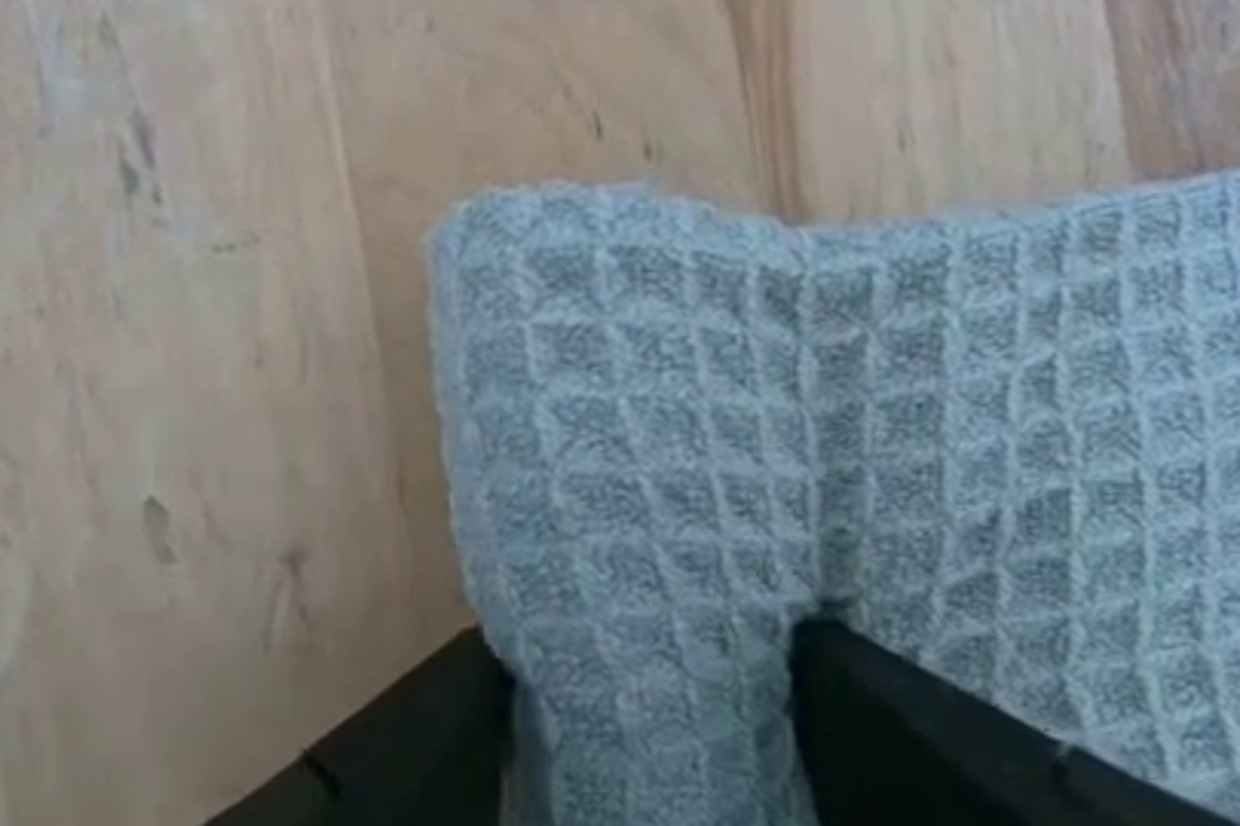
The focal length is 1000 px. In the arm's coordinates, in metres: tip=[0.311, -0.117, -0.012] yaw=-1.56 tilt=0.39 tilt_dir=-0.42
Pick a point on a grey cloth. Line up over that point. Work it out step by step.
Grey cloth: pixel (1103, 432)
Going straight down, the gripper lands at: (647, 658)
Error right in the picture ≈ 0.044 m
Error up in the picture ≈ 0.025 m
Picture right, in the arm's axes = (cos(yaw), sin(yaw)) = (cos(-1.56), sin(-1.56)) = (0.011, -1.000)
Picture up, in the arm's axes = (-sin(yaw), cos(yaw)) = (1.000, 0.011)
Move = error right * picture right + error up * picture up = 0.044 * (0.011, -1.000) + 0.025 * (1.000, 0.011) = (0.025, -0.044) m
New position = tip + move = (0.311, -0.117) + (0.025, -0.044) = (0.336, -0.161) m
Distance to move = sqrt(0.025^2 + (-0.044)^2) = 0.051 m
Lined up already (within 0.02 m)? 0.051 >= 0.02, so no
